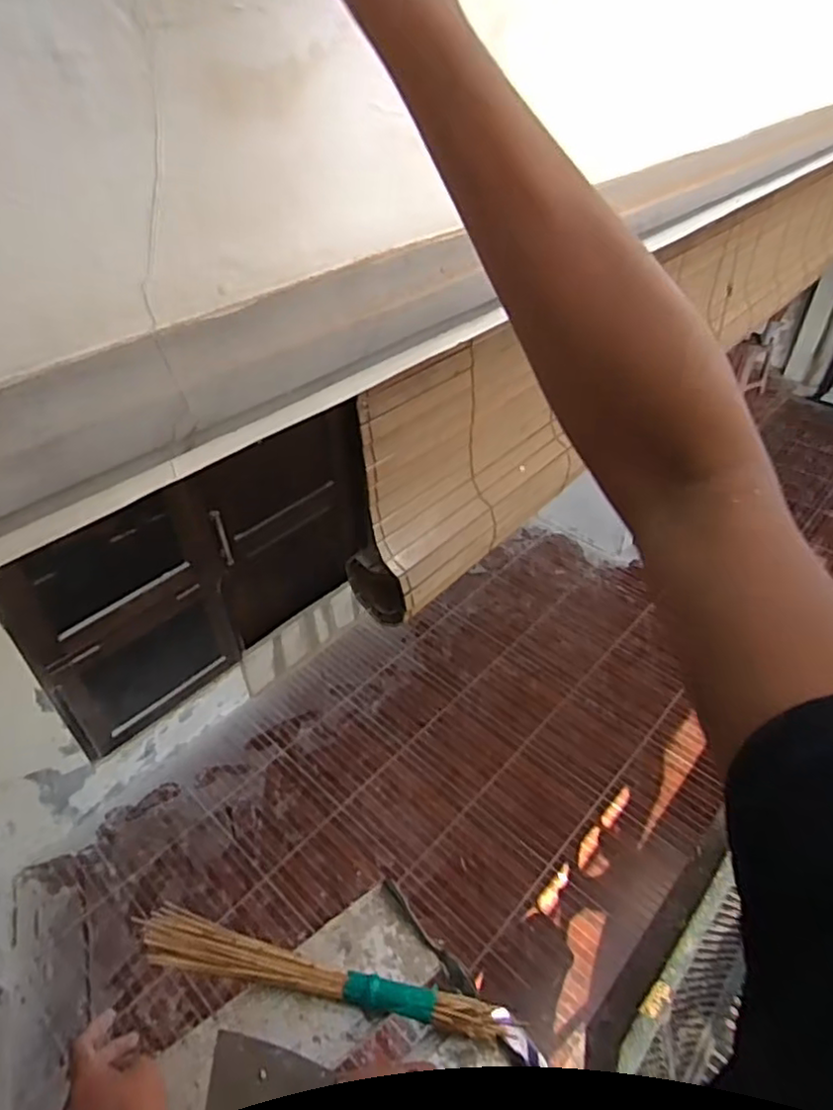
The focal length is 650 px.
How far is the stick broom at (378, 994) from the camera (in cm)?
61.5
